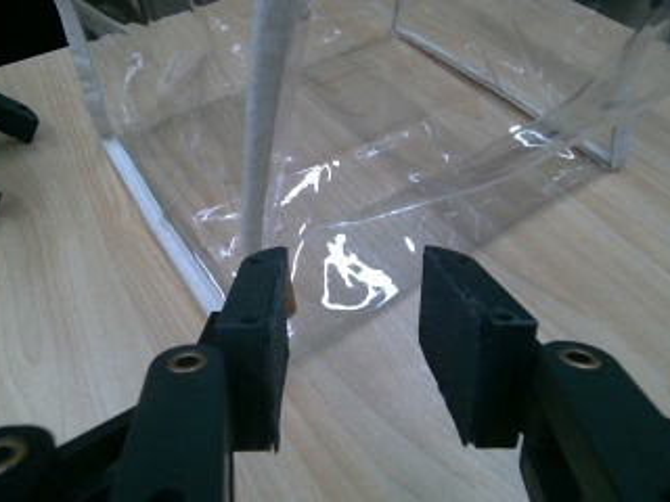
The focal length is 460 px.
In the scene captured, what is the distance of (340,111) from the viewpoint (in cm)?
30.9

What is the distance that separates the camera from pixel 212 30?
0.374 meters

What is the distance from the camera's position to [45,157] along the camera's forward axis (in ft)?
0.922

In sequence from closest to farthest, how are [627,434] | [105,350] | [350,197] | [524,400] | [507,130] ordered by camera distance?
[627,434], [524,400], [105,350], [350,197], [507,130]

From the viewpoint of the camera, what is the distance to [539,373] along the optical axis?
7.2cm

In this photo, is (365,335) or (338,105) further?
(338,105)

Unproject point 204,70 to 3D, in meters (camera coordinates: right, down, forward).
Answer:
(-0.099, -0.137, 0.338)

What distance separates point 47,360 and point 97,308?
3.1 centimetres

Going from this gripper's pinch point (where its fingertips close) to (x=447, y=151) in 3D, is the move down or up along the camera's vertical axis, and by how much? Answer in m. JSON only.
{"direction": "up", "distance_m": 0.068}

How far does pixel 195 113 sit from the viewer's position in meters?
0.308

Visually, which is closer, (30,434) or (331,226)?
(30,434)

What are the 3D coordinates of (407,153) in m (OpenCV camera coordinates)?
(0.044, -0.060, 0.284)

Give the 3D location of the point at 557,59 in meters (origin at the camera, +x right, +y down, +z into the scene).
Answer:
(0.167, -0.144, 0.346)

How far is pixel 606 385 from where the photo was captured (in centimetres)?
6.4

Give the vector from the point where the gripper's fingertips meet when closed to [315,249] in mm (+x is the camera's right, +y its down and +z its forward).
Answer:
(-15, -7, 126)

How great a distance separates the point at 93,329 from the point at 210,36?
26.6 centimetres

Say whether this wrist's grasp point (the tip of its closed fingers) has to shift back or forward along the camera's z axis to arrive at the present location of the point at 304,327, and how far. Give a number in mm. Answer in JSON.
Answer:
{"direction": "forward", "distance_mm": 99}

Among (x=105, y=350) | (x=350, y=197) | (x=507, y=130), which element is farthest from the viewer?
(x=507, y=130)

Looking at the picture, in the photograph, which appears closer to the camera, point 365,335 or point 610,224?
point 365,335

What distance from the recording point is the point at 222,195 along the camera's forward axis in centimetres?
26.2

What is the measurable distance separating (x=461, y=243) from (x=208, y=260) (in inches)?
5.23

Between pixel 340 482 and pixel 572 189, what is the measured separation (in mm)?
205

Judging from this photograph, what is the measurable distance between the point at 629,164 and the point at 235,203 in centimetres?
23.5

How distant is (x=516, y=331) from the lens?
0.073 metres

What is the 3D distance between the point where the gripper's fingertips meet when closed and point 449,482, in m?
0.109

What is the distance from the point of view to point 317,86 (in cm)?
32.7

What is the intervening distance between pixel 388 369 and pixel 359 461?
4.0 centimetres
